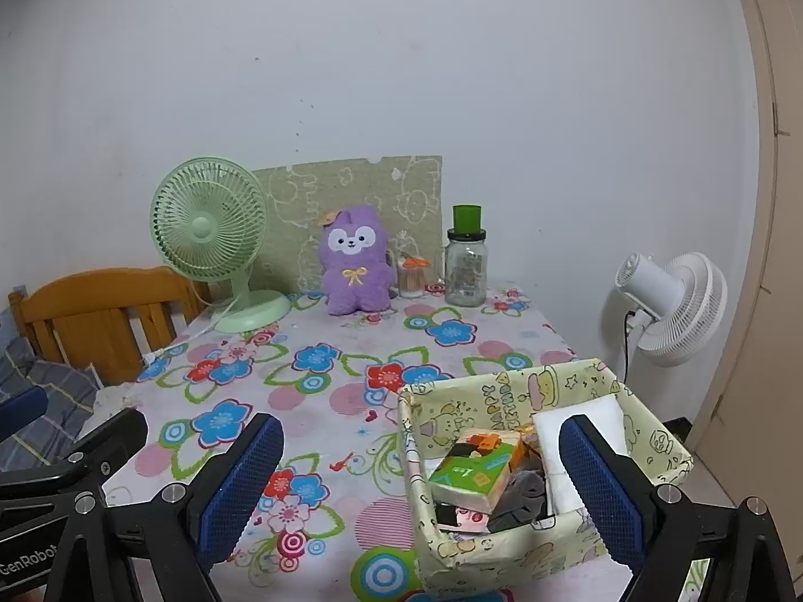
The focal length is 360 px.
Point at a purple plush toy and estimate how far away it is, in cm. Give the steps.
Pixel: (360, 276)
Edge pixels: (321, 263), (385, 256)
Size in the image = √((385 - 321)² + (263 - 256)²) = 64 px
Real size ≈ 12.6 cm
Depth = focal length · real size / size in the image = 360 · 12.6 / 64 = 70.9 cm
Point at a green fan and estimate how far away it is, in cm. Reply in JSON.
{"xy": [209, 219], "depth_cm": 48.0}
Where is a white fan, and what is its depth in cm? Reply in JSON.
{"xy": [681, 300], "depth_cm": 64.9}
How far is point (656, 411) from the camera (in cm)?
109.3
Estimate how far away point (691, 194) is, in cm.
74.9
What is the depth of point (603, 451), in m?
0.086
